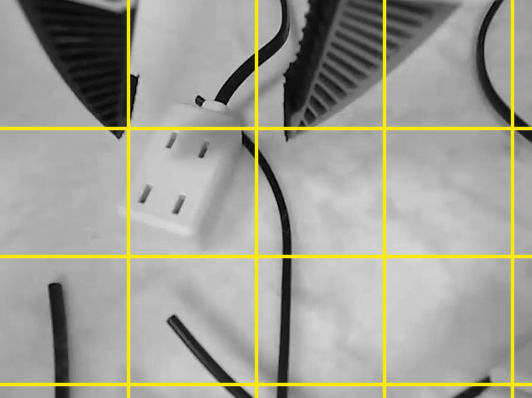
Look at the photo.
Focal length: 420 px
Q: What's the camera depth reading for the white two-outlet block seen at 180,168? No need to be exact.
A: 145 mm
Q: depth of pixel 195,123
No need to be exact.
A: 155 mm
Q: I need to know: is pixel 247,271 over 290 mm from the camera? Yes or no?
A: No
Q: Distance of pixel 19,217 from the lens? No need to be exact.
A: 149 mm
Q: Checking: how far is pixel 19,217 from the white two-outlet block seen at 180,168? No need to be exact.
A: 60 mm
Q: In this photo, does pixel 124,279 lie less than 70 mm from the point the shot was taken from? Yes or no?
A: No
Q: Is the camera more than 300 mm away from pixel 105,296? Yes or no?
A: No
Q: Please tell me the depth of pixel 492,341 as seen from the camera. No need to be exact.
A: 119 mm
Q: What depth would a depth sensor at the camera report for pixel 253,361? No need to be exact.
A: 119 mm
